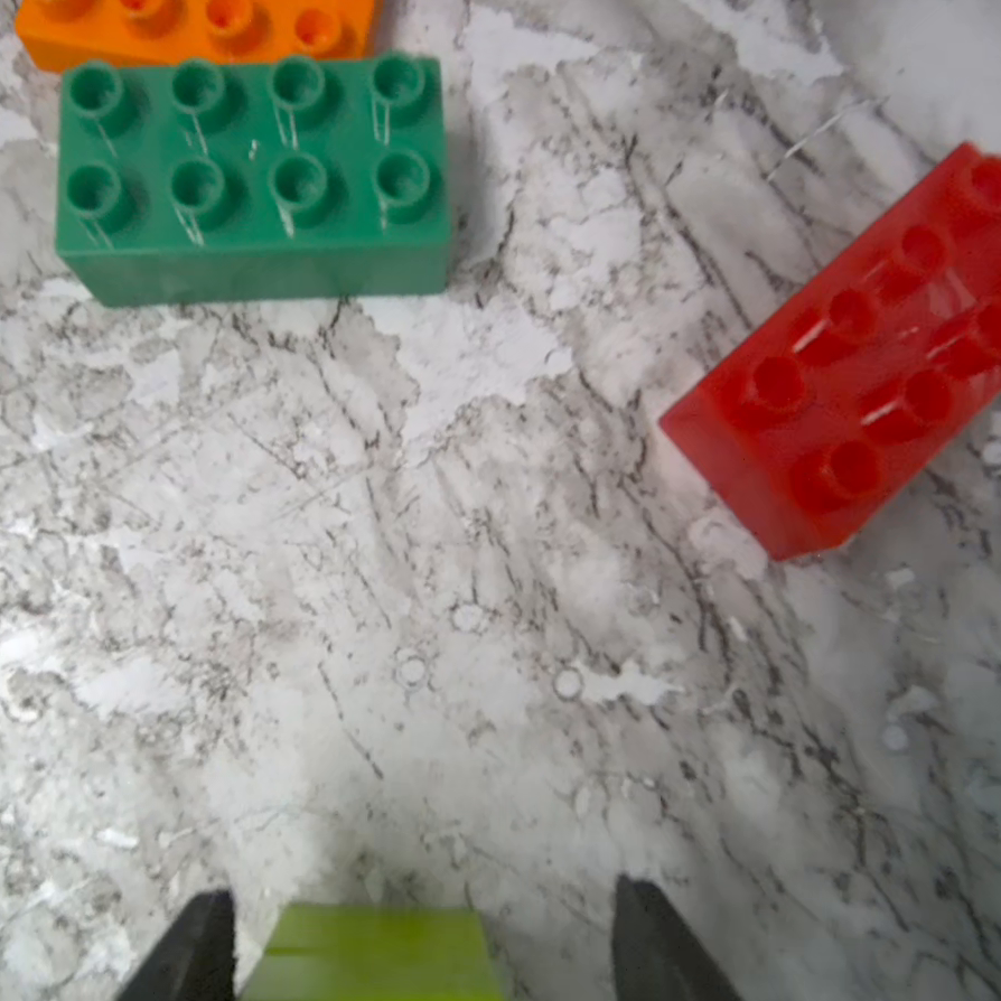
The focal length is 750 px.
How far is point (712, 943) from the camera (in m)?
0.12
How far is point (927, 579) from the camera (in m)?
0.13
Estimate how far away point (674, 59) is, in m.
0.15
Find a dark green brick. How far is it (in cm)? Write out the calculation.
Location: (248, 183)
Edges: (59, 185), (446, 175)
Apparent size = √((446 − 59)² + (185 − 175)²) = 387 px
Actual size ≈ 6.2 cm
Depth = focal length × actual size ÷ apparent size = 750 × 6.2 ÷ 387 = 12.0 cm
